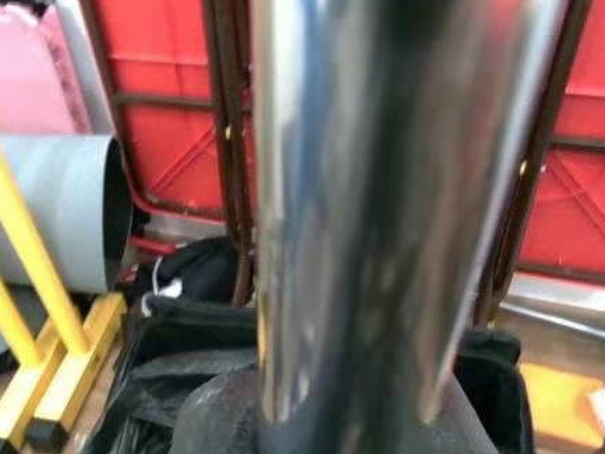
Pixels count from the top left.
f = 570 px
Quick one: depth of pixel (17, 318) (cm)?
Roughly 88.7 centimeters.
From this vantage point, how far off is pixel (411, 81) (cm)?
I'd say 4.2 centimeters.
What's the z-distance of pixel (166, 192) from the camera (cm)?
Pixel (166, 192) sits about 101.9 centimeters away.
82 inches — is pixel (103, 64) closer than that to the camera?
Yes
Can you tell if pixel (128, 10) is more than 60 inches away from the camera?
No
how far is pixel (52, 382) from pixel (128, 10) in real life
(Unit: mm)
I get 624 millimeters.
